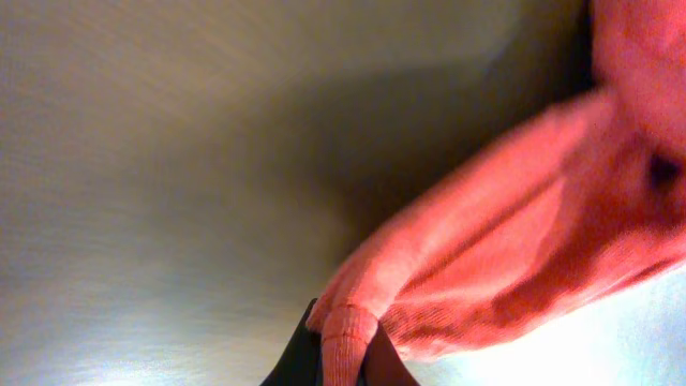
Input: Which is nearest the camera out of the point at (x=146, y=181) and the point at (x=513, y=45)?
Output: The point at (x=146, y=181).
